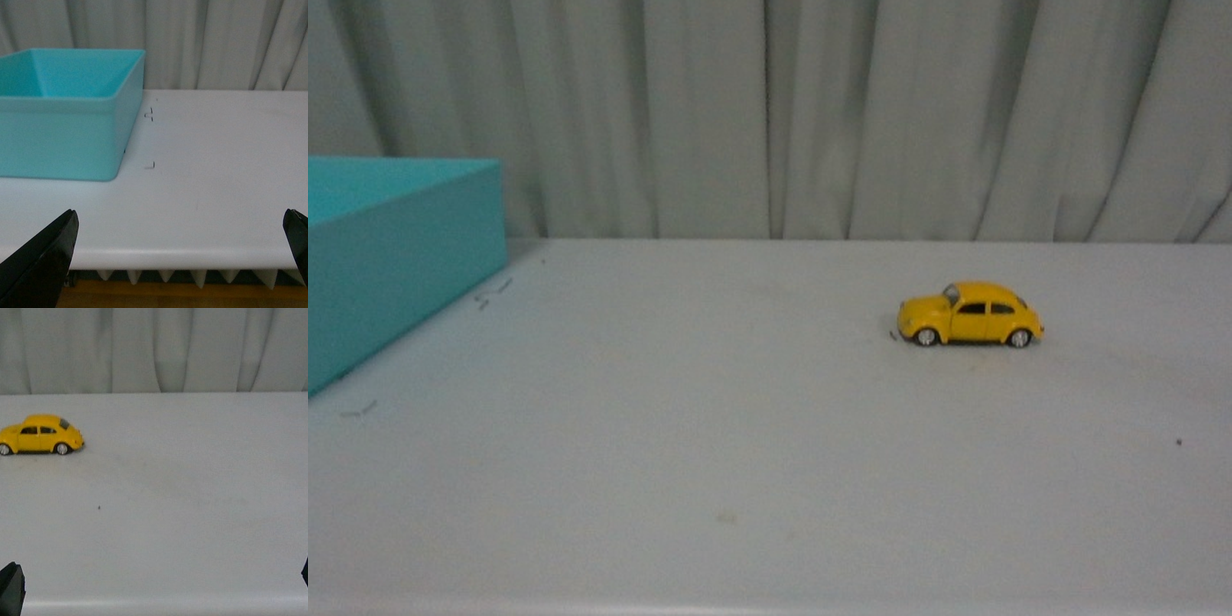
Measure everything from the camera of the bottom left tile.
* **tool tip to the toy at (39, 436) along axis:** 0.377 m
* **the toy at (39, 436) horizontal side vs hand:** left
